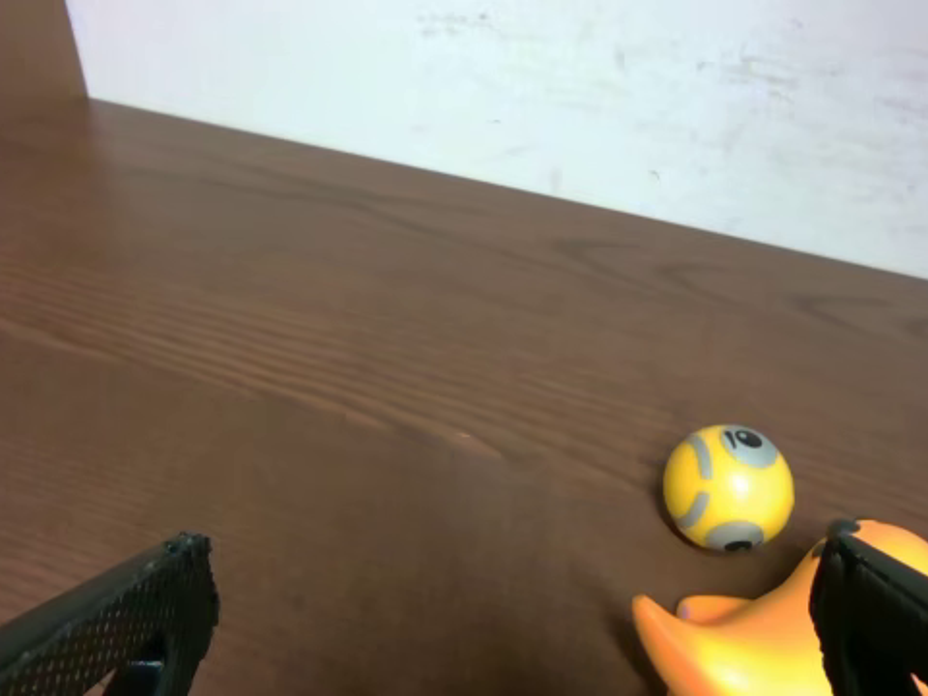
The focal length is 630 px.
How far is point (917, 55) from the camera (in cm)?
49.4
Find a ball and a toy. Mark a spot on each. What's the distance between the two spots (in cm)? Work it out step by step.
Ball: pixel (729, 486), depth: about 27.2 cm
Toy: pixel (762, 629), depth: about 21.0 cm
Gap across the image: about 3.7 cm
Depth gap = 27.2 - 21.0 = 6.2 cm
Distance = sqrt(gap across the image^2 + depth gap^2) = sqrt(3.7^2 + 6.2^2) = 7.2 cm
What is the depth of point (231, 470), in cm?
30.1
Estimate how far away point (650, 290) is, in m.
0.497
